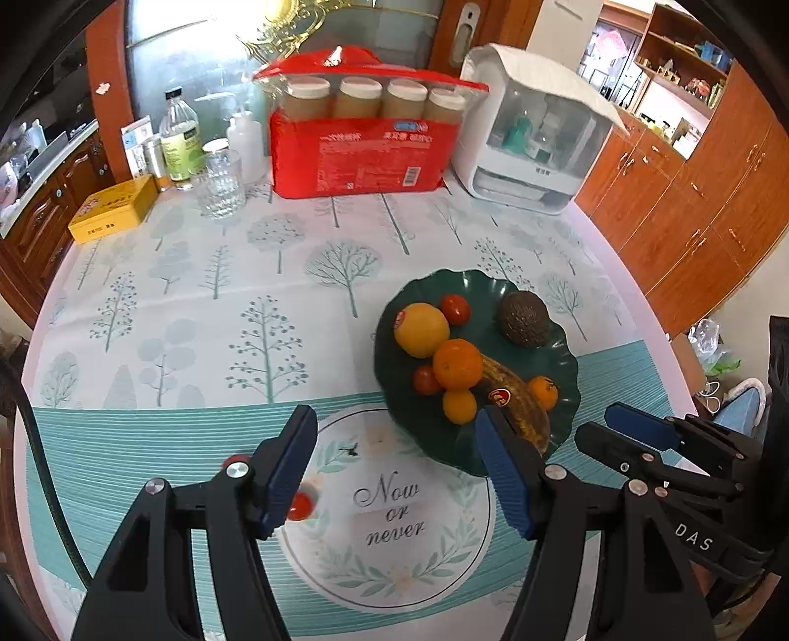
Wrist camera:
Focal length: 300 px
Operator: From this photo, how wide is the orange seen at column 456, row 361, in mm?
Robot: 44 mm
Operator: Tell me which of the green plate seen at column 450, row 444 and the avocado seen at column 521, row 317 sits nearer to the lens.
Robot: the green plate
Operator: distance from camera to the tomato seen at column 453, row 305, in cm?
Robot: 32.9 cm
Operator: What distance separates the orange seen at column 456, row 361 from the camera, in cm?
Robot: 25.5 cm
